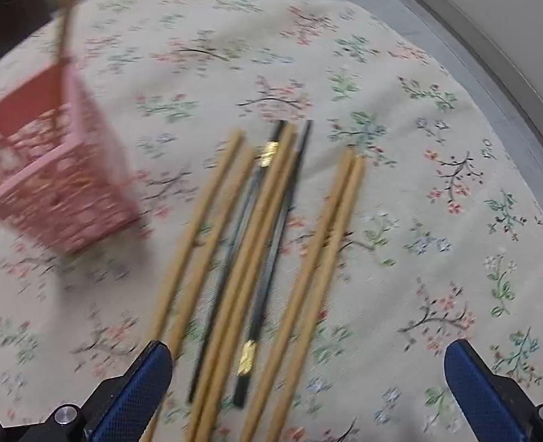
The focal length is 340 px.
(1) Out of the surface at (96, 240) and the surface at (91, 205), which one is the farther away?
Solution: the surface at (96, 240)
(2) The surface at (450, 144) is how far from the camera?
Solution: approximately 23.8 cm
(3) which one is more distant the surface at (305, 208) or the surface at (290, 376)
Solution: the surface at (305, 208)
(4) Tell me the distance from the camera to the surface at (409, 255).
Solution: approximately 20.5 cm
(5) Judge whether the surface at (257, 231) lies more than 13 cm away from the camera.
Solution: yes
